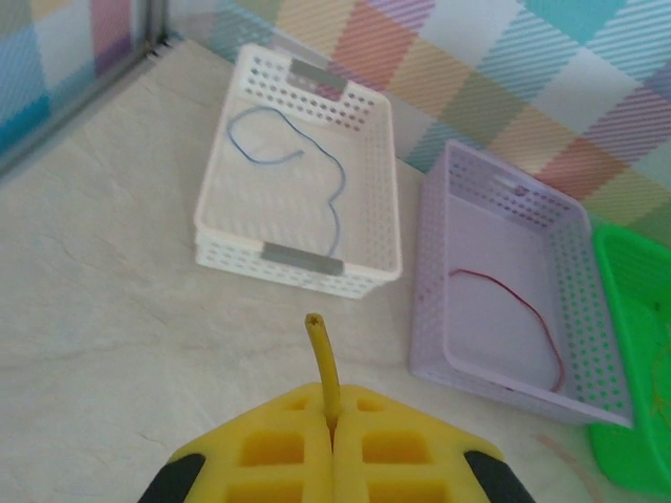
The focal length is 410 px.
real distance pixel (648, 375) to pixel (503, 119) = 44cm
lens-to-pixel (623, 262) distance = 64cm
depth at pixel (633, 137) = 54cm
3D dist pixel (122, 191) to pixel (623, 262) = 71cm
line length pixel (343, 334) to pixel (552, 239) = 42cm
